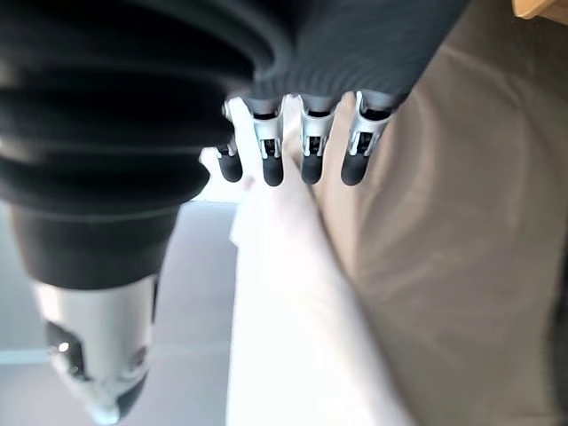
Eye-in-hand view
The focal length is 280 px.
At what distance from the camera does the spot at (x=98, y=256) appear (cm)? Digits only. 5.9
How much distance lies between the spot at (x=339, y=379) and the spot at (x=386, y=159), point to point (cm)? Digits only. 34.3
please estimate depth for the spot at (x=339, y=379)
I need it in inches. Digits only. 16.4
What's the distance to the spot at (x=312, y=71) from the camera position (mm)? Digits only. 83
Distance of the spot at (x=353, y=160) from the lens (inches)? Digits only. 6.5
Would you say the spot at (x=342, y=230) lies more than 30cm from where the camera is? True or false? True
